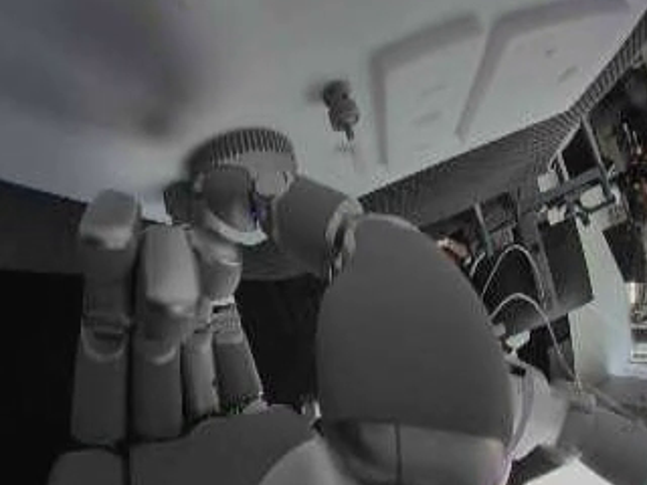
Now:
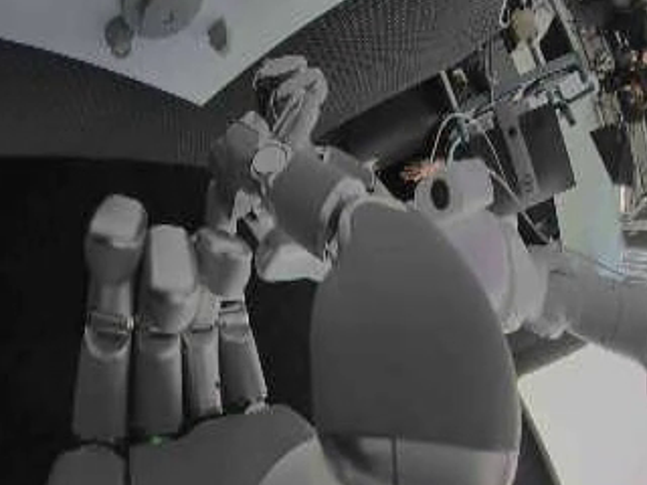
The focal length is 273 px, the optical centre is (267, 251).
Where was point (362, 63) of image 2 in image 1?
[415, 208]
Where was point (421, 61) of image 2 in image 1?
[466, 199]
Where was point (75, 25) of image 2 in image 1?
[124, 182]
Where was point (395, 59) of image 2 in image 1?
[444, 202]
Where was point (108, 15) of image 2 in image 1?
[168, 176]
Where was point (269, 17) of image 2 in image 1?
[348, 184]
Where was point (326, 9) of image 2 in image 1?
[404, 175]
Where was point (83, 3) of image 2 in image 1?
[138, 162]
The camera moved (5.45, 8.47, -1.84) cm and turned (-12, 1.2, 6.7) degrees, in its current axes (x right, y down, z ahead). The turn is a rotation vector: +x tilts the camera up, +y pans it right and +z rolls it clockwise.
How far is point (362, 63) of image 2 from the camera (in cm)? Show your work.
Same point in image 1: (415, 208)
Lens distortion: too large to triangulate
Depth ≈ 38.6 cm
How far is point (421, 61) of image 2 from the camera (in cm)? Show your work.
Same point in image 1: (466, 199)
Lens distortion: too large to triangulate
Depth ≈ 43.4 cm
